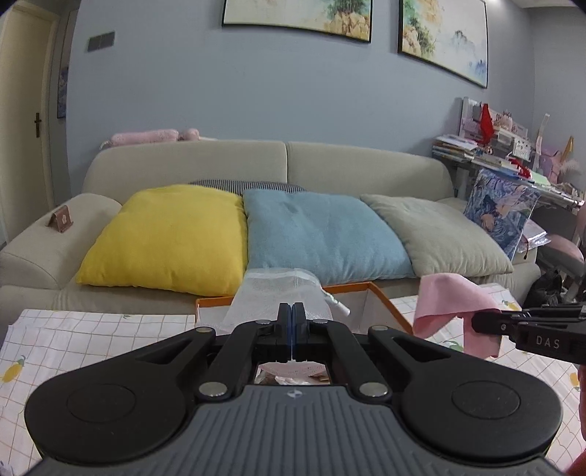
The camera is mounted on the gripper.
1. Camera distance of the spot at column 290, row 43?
It's 1.101 m away.
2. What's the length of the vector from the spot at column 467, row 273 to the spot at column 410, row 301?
Best guess: 0.229 m.
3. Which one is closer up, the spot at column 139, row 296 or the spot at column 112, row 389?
The spot at column 112, row 389 is the nearer one.
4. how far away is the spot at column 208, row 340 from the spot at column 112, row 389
0.040 m or so.
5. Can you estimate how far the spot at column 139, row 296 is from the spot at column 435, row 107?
Looks like 1.770 m.
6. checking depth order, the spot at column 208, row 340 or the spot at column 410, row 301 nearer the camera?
Going with the spot at column 208, row 340.
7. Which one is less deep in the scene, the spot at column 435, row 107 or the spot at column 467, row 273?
The closer one is the spot at column 467, row 273.
